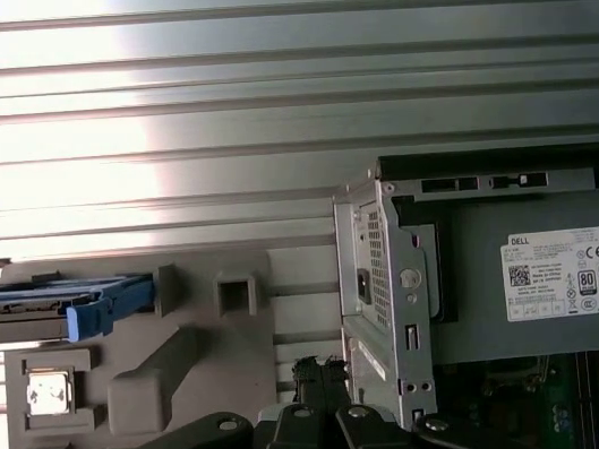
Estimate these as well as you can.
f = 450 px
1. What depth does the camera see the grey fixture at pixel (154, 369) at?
23.4 cm
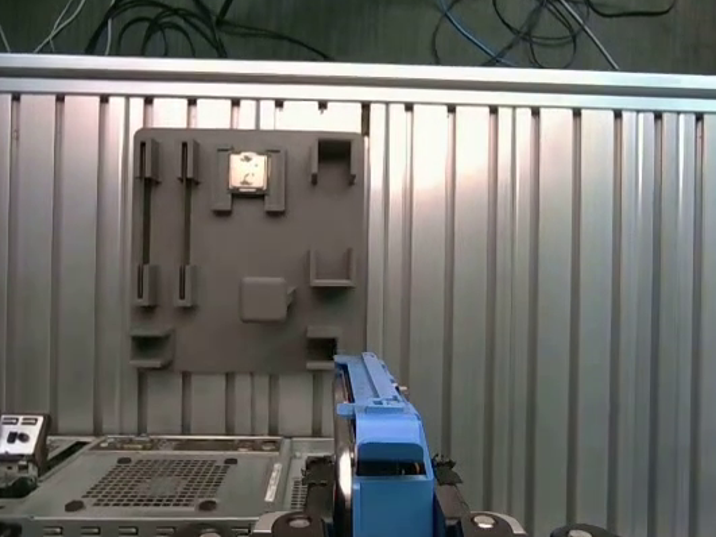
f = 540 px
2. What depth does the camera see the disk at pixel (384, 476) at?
13.4 cm
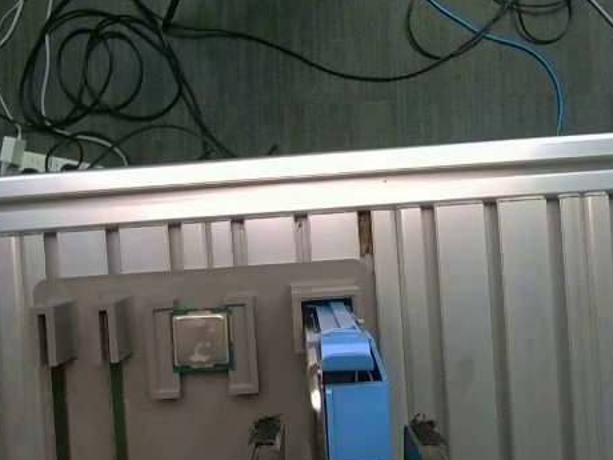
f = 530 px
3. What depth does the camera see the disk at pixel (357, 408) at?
17.0 cm
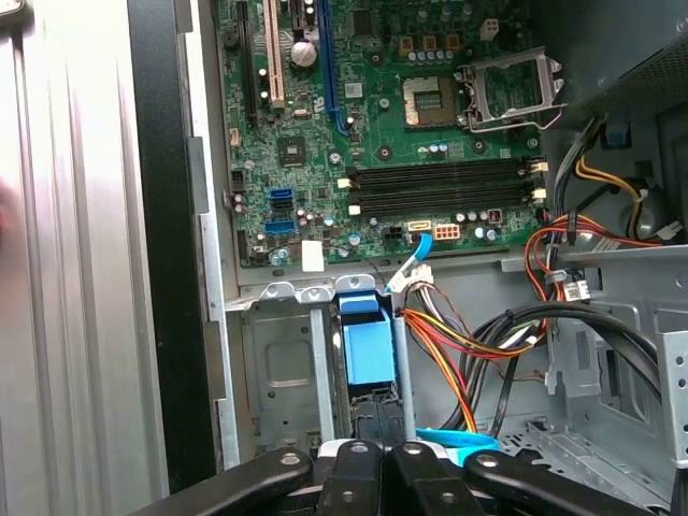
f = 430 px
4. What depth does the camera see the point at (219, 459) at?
17.2 cm
